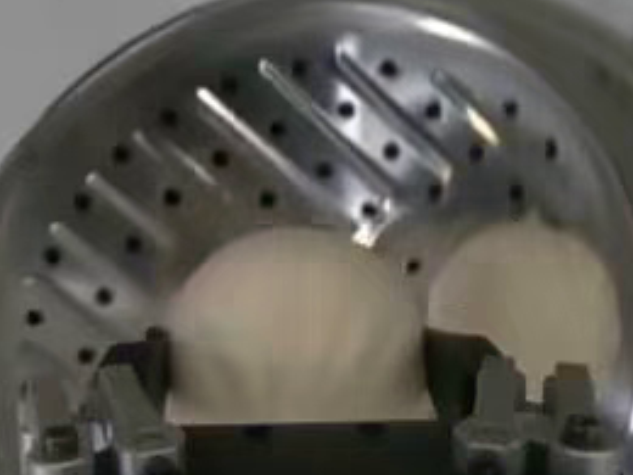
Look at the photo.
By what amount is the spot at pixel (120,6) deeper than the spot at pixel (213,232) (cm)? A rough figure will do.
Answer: 11cm
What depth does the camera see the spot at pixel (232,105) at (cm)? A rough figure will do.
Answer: 30cm
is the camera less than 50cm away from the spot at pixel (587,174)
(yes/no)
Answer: yes
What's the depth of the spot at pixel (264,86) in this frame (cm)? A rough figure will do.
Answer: 30cm
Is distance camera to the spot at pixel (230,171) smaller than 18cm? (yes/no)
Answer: no
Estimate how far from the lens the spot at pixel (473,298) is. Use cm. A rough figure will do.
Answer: 32cm
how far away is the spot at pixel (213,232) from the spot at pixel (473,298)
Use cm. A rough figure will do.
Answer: 11cm
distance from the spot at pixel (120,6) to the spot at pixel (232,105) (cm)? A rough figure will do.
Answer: 16cm
